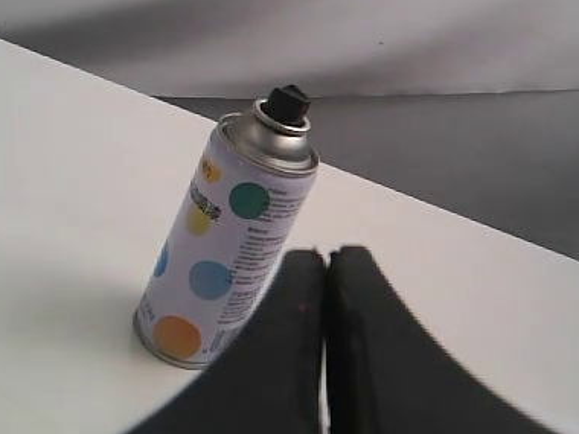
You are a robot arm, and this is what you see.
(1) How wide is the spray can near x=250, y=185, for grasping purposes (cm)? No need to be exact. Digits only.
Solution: 6
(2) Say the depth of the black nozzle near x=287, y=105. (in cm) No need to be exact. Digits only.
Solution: 38
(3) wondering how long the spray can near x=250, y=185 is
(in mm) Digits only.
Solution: 163
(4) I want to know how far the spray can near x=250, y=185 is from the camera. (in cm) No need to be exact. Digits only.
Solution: 37
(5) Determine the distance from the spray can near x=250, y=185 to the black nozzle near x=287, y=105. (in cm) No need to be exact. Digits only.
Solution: 4
